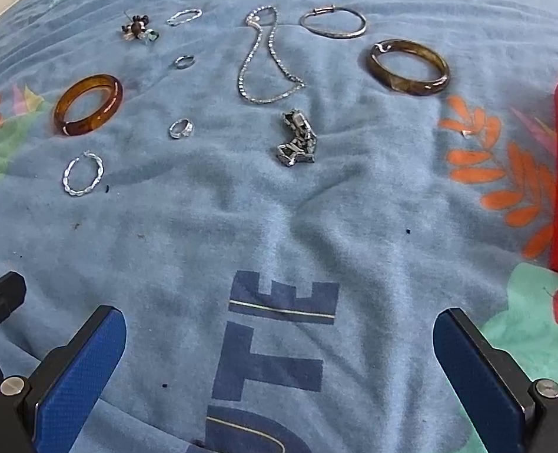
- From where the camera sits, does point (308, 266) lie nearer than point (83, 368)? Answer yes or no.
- No
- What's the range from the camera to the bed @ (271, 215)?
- ~8.9 in
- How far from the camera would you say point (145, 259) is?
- ~8.5 in
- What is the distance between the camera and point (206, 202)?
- ~9.2 in
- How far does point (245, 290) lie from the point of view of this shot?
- ~8.0 in
